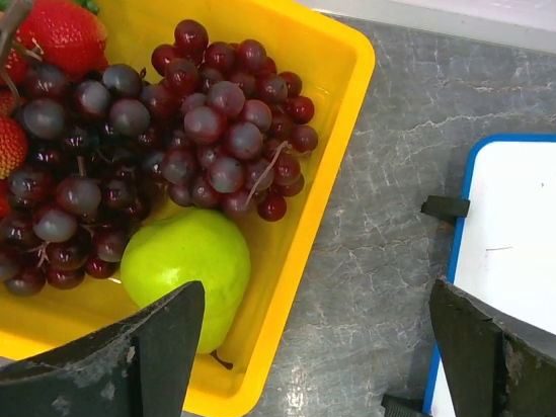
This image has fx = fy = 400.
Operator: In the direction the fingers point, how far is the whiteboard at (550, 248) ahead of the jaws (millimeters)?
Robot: 83 mm
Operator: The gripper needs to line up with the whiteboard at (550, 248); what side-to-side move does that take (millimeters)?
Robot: right by 157 mm
